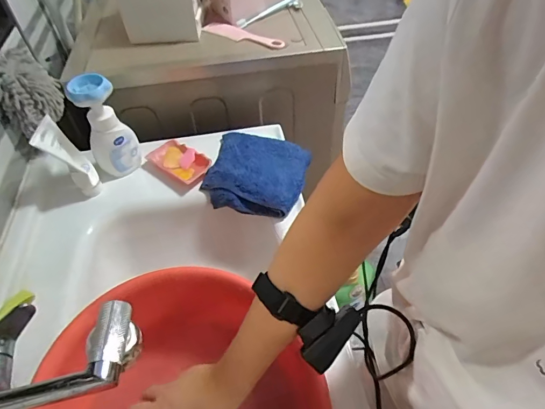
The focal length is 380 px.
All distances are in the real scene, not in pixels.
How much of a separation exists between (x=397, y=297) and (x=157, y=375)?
0.363 metres

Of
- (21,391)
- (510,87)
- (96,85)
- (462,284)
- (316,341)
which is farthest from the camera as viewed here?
(96,85)

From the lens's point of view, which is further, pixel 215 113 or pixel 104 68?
pixel 215 113

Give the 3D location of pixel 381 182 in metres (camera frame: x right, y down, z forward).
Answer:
(0.083, -0.017, 0.291)

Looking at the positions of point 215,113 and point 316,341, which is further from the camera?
point 215,113

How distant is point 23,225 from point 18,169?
10.9 centimetres

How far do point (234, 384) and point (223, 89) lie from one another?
0.633 metres

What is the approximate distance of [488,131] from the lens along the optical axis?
0.738 ft

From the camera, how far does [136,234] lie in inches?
28.10

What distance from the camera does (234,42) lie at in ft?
2.758

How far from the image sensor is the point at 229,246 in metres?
0.788

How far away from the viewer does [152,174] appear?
74.2 centimetres

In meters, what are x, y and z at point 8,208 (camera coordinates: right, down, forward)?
(-0.437, 0.007, 0.635)

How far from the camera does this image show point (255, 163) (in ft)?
2.411

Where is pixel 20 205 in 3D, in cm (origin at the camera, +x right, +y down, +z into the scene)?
(-43.3, 0.1, 66.0)

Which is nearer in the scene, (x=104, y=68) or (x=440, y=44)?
(x=440, y=44)

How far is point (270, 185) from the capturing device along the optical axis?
0.701 meters

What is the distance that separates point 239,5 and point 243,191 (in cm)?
49.0

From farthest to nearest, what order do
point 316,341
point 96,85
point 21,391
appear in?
point 96,85
point 316,341
point 21,391

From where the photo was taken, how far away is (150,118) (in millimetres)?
857

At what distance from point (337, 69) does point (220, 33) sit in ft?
0.911

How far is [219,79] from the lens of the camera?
816 millimetres

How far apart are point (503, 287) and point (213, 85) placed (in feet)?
2.349
